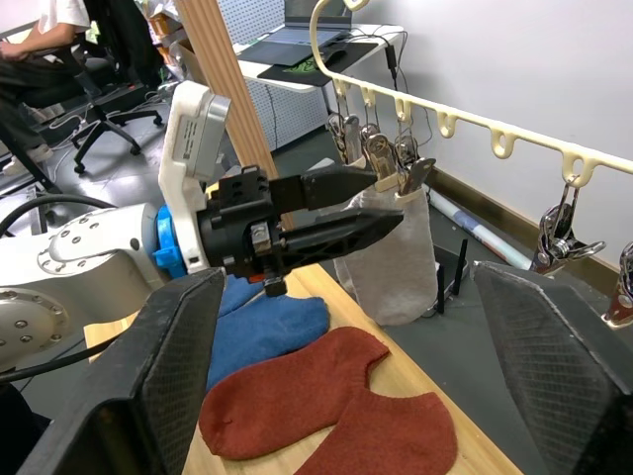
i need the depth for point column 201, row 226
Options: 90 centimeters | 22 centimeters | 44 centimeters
22 centimeters
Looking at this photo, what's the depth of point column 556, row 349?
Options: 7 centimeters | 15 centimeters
7 centimeters
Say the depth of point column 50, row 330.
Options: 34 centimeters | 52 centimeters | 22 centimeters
22 centimeters
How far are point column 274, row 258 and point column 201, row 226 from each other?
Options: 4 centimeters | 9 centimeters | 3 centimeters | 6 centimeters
4 centimeters
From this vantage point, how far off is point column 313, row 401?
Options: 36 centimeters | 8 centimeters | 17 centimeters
36 centimeters
